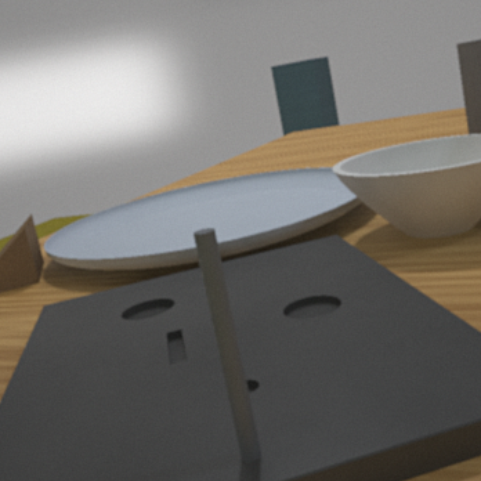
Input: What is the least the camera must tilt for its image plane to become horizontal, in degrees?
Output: 76
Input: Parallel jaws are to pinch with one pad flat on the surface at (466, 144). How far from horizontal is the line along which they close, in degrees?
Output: 30
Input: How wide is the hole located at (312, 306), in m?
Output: 0.025
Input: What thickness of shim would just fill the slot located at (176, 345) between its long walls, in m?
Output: 0.007
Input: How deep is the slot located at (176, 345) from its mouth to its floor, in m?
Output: 0.004
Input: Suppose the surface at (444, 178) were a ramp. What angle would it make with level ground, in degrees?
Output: 60
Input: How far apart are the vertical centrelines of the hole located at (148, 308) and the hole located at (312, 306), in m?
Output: 0.086
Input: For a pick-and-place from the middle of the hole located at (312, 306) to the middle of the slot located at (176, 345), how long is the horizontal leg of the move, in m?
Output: 0.059
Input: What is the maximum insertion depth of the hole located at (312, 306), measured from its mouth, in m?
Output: 0.004
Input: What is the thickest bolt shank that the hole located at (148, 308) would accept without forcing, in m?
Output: 0.026
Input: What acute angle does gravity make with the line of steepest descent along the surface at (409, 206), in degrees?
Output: 39
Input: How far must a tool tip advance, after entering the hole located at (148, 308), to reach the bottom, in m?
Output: 0.004
